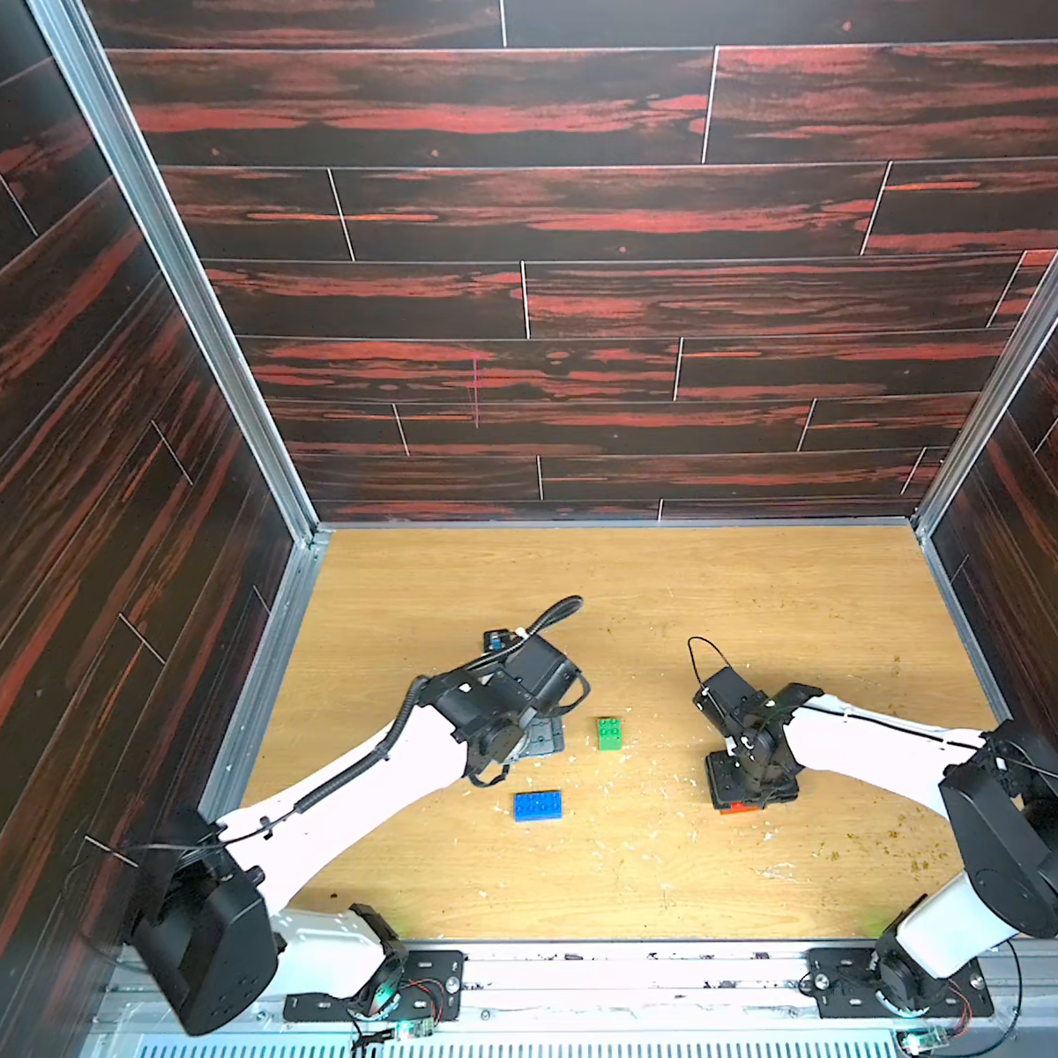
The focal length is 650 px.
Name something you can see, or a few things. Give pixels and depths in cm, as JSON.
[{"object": "blue 2x4 lego brick", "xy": [542, 806], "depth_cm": 86.9}]
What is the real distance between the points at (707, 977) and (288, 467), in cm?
103.0
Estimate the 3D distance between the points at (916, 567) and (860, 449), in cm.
24.0
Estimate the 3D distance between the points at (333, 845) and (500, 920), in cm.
42.0
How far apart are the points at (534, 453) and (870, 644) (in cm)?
64.4
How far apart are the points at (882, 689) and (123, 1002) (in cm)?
107.4
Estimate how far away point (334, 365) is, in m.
0.988
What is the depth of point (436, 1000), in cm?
73.6
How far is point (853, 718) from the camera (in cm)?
59.4
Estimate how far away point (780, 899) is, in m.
0.816
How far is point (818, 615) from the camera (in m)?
1.093
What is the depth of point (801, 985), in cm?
75.2
